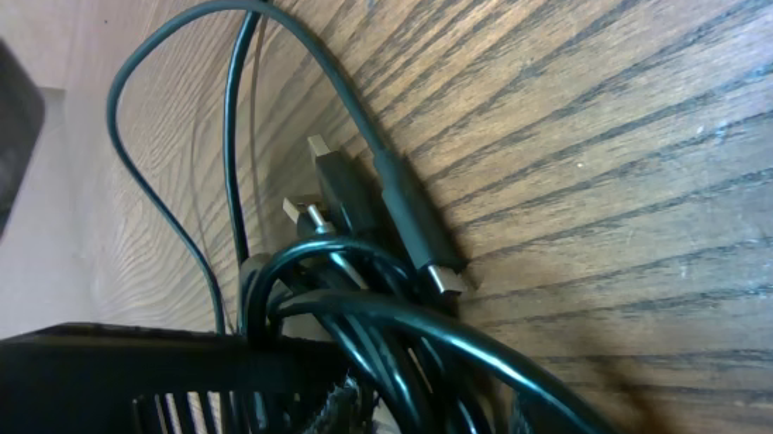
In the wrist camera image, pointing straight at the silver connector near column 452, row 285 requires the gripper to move up.
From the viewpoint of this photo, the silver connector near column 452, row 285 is 10 cm away.
